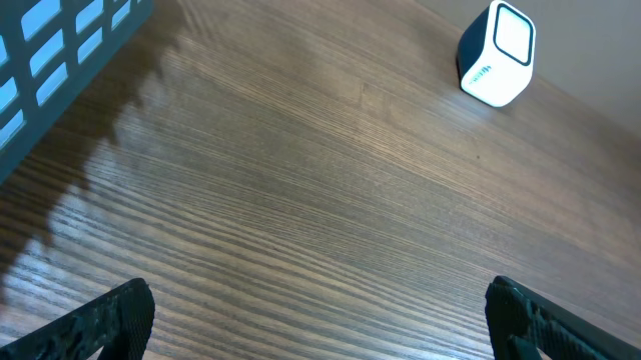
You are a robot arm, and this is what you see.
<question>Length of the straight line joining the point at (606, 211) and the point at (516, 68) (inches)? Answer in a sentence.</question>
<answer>The real-world distance between the point at (606, 211) and the point at (516, 68) is approximately 10.3 inches.</answer>
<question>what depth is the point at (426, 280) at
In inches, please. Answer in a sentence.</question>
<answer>The point at (426, 280) appears at a camera distance of 11.0 inches.</answer>
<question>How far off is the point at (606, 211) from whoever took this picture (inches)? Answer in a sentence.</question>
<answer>The point at (606, 211) has a depth from the camera of 19.1 inches.</answer>
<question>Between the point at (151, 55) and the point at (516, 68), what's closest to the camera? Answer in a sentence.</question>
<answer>Of the two, the point at (151, 55) and the point at (516, 68), the one nearest the camera is the point at (151, 55).</answer>
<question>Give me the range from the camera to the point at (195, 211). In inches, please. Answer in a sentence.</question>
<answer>The distance from the camera to the point at (195, 211) is 8.9 inches.</answer>
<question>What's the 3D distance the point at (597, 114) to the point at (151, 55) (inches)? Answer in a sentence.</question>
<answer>The estimated distance from the point at (151, 55) to the point at (597, 114) is 32.7 inches.</answer>
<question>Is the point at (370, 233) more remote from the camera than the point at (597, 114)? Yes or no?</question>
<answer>No.</answer>
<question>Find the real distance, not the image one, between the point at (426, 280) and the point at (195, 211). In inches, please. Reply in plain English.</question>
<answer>Straight-line distance, the point at (426, 280) to the point at (195, 211): 7.7 inches.</answer>
